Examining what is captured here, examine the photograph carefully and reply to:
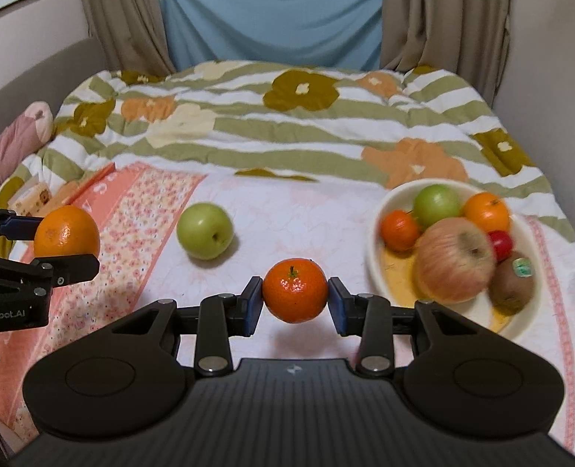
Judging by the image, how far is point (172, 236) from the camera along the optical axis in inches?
11.60

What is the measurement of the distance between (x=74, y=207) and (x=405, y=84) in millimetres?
1221

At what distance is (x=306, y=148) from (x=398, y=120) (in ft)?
0.973

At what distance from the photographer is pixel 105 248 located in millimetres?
286

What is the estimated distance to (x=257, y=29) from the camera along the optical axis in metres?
1.145

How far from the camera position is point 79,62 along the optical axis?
2.993 ft

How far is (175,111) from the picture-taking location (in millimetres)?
856

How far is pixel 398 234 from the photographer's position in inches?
9.45

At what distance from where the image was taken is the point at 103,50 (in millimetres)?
1060

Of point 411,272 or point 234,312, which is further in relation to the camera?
point 411,272

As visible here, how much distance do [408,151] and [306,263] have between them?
2.158ft

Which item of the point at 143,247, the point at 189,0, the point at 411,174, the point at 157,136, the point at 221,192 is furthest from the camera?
the point at 189,0

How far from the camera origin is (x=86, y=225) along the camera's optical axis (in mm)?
154

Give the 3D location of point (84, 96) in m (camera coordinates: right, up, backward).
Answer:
(-0.918, 0.592, -0.877)

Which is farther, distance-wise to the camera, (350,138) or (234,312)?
(350,138)

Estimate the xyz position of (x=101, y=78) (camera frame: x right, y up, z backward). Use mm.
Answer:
(-881, 711, -928)

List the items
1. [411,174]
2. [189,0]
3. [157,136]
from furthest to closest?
[189,0] > [157,136] > [411,174]

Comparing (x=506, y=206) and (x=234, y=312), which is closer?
(x=234, y=312)

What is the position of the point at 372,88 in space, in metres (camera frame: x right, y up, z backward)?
(0.319, 0.538, -0.900)

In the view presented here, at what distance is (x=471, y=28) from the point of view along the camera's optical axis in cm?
78.4

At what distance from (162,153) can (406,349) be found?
79.6 centimetres

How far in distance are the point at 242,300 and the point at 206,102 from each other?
3.108 feet

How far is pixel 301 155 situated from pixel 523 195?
59.7 cm
